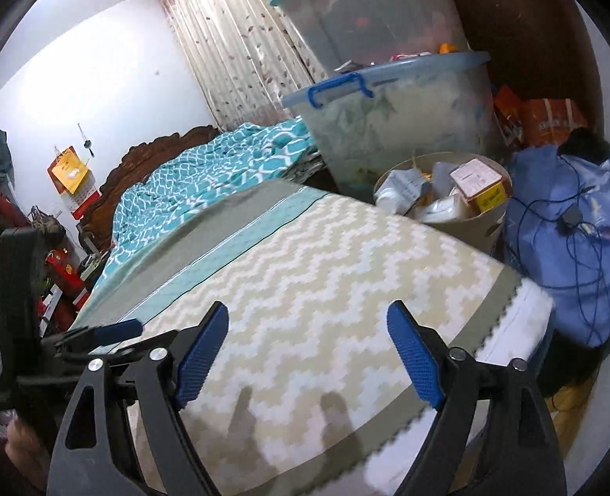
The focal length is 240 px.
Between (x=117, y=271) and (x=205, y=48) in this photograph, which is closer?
(x=117, y=271)

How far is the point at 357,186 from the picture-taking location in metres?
0.605

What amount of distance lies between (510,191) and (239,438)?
1.115ft

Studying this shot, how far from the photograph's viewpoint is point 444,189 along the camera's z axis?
1.055ft

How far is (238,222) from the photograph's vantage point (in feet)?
1.483

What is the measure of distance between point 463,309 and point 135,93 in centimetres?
283.9

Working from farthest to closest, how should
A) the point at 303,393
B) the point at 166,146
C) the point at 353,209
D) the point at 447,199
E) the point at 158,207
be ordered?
1. the point at 166,146
2. the point at 158,207
3. the point at 353,209
4. the point at 447,199
5. the point at 303,393

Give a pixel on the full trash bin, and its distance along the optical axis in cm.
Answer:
(445,189), 32.1 cm

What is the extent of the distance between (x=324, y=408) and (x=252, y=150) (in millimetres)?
1069

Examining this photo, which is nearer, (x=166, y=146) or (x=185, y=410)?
(x=185, y=410)

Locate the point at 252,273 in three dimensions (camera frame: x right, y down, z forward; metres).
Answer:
(-0.063, 0.031, 0.286)

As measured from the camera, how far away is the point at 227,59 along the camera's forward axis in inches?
55.88

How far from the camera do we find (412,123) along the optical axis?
36.3 cm

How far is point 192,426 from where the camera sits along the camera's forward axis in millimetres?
144

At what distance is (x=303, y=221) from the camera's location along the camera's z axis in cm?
33.8

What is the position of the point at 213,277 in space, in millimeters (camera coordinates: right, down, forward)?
(-129, 41, 323)

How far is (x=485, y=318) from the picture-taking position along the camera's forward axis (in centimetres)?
12.6

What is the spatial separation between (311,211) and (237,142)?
1477mm
